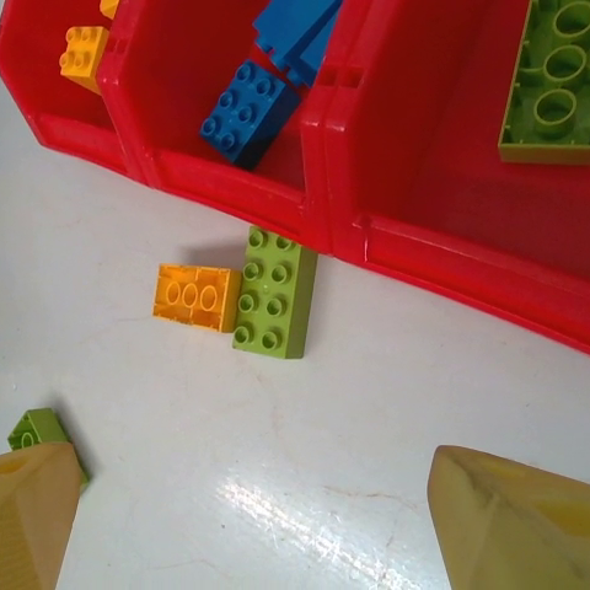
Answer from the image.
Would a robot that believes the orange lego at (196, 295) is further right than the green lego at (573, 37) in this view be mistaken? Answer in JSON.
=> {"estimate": "yes"}
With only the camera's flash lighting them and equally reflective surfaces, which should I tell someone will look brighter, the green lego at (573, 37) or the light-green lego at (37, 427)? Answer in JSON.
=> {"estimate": "the green lego"}
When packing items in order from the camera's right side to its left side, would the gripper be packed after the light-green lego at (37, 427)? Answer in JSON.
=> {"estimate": "no"}
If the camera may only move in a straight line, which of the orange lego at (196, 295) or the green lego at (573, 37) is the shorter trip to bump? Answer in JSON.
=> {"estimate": "the green lego"}
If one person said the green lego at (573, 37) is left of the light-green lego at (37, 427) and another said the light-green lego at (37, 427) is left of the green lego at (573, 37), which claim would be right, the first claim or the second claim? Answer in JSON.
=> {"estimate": "the second claim"}
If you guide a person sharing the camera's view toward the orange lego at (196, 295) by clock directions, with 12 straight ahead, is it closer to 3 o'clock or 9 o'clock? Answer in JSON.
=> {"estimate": "9 o'clock"}
